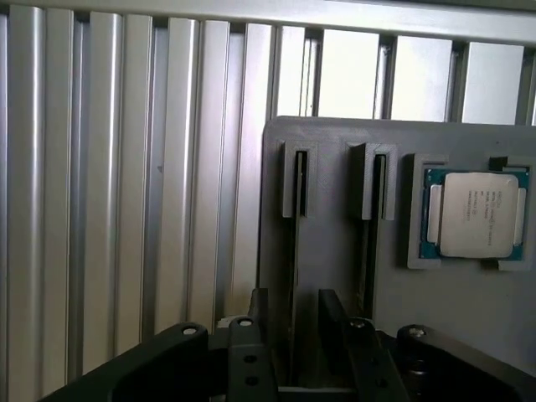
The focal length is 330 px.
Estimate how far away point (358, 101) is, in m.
0.175
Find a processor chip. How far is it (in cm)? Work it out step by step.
Pixel: (472, 214)
Endpoints: (476, 257), (482, 172)
Size in the image = √((482 - 476)² + (257 - 172)²) = 85 px
Real size ≈ 4.2 cm
Distance = focal length · real size / size in the image = 330 · 4.2 / 85 = 16.3 cm
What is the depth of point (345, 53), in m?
0.174
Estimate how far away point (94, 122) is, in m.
0.173
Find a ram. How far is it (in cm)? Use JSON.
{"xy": [295, 243], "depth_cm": 16.4}
